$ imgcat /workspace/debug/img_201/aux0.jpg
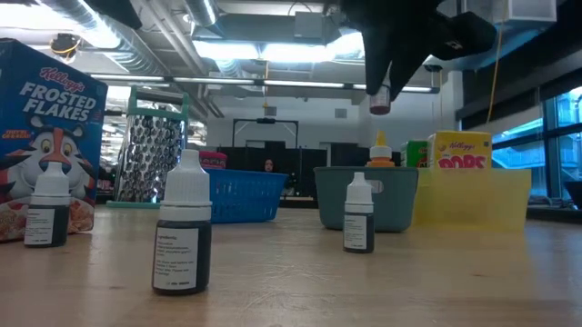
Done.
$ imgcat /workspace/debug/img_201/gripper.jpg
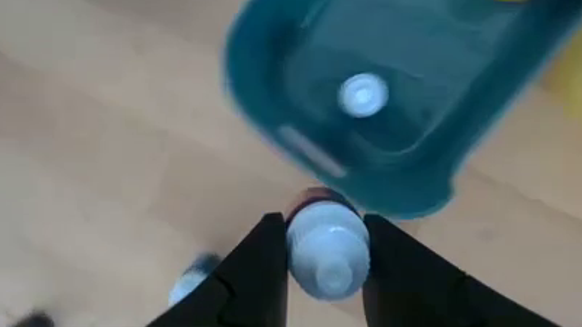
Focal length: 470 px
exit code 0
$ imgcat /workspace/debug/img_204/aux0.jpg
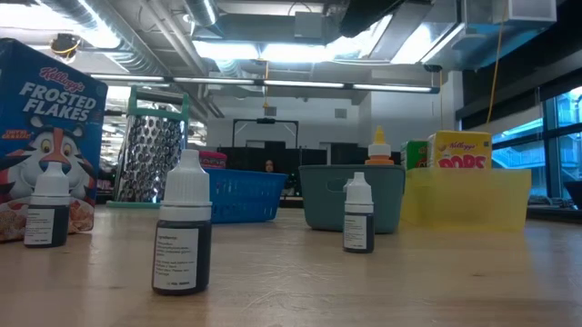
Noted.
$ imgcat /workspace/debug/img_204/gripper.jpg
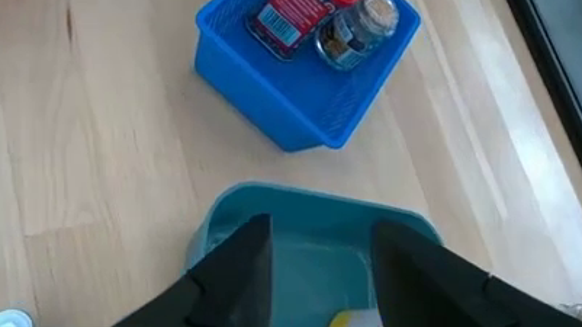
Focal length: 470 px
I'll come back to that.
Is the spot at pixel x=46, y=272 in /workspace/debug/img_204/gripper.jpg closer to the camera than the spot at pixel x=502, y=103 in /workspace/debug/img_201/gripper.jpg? no
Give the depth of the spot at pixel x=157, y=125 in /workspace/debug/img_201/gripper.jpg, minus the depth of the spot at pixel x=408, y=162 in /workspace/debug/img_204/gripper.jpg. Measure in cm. -13.8
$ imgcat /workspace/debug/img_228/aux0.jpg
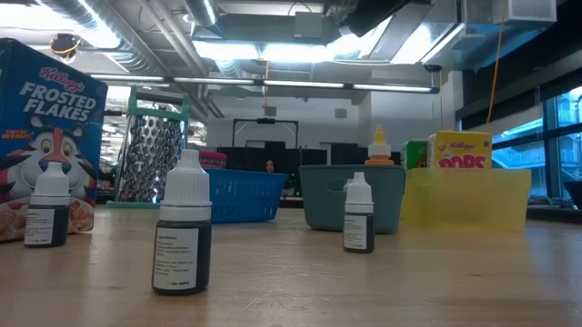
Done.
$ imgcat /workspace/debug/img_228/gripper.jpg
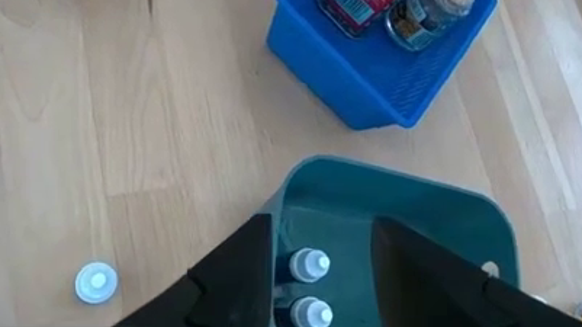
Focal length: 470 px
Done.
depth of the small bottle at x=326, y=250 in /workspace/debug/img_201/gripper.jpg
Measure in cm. 8.8
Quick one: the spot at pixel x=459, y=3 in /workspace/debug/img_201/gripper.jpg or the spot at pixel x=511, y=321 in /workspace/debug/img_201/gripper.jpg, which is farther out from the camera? spot at pixel x=459, y=3 in /workspace/debug/img_201/gripper.jpg
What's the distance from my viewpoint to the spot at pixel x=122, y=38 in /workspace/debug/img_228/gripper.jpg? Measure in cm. 28.0
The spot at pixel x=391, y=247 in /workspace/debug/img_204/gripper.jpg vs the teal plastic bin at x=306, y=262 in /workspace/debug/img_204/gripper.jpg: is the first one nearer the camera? yes
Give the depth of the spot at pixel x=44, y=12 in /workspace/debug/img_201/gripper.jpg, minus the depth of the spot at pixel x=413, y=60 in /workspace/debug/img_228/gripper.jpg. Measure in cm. -11.6
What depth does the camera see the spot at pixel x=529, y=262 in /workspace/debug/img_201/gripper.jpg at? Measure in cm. 22.8
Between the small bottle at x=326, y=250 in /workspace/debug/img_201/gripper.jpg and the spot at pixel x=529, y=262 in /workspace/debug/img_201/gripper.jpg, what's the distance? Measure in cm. 17.9
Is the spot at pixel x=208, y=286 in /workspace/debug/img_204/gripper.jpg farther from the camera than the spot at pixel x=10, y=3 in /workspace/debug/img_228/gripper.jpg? no
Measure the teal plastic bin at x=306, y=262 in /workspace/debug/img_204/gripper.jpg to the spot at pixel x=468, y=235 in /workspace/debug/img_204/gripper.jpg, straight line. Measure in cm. 15.9
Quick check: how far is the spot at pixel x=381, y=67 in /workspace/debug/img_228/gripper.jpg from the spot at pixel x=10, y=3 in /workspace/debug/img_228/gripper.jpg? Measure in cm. 24.5
